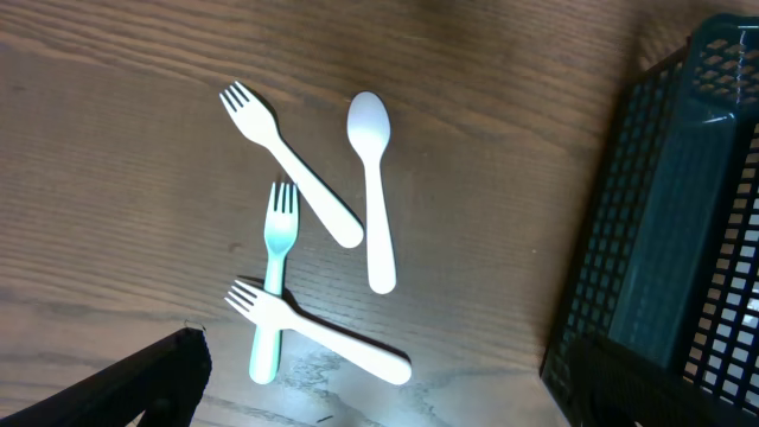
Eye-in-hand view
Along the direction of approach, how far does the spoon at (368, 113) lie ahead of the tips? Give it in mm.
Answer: 237 mm
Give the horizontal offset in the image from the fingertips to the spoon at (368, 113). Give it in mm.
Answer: left by 11 mm
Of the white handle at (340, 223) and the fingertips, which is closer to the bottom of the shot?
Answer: the fingertips
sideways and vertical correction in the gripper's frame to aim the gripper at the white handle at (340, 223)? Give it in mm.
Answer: left by 33 mm; down by 69 mm
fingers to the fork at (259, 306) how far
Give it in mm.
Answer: 231 mm
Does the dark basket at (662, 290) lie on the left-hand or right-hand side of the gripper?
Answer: right
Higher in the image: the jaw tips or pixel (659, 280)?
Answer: pixel (659, 280)
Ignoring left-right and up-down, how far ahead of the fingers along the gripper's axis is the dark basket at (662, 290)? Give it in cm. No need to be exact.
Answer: 19 cm
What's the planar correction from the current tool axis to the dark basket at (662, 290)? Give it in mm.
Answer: right by 234 mm; down by 125 mm
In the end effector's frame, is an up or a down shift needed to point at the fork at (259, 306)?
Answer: down
